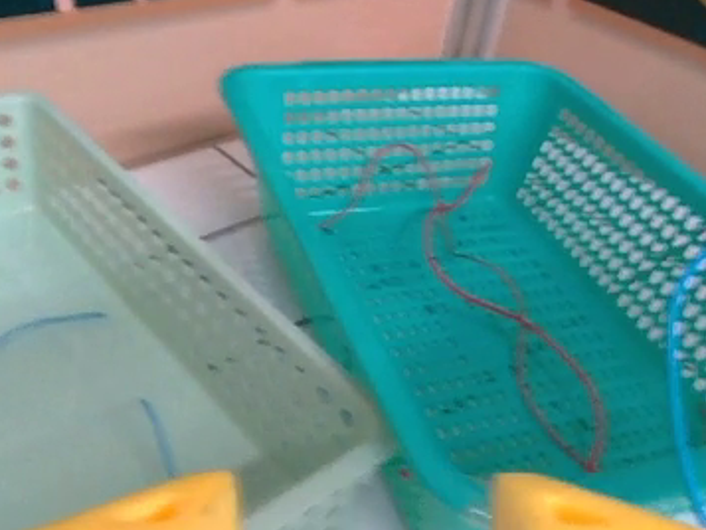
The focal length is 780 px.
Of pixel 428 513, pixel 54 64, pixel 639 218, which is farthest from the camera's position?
pixel 54 64

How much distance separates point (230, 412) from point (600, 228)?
0.909 ft

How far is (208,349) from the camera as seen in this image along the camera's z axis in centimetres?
39.8

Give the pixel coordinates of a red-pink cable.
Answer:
(517, 319)

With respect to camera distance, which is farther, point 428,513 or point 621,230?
point 621,230

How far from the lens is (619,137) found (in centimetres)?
51.0

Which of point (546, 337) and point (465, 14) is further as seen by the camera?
point (465, 14)

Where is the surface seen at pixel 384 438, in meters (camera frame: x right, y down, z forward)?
(0.012, 0.065, 0.301)

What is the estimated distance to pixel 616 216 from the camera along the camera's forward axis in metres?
0.511

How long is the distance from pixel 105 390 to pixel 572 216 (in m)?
0.329

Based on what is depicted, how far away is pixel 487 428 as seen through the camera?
0.420m

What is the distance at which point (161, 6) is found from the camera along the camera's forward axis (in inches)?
22.09

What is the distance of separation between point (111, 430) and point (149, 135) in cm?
29.8

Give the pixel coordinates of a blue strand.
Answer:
[679, 360]

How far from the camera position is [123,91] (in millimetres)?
578

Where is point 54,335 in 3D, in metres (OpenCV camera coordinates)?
(-0.163, 0.038, 0.428)

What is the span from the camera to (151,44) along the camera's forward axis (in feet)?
1.878

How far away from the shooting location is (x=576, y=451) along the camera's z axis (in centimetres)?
41.6

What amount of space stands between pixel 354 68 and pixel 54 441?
0.298m
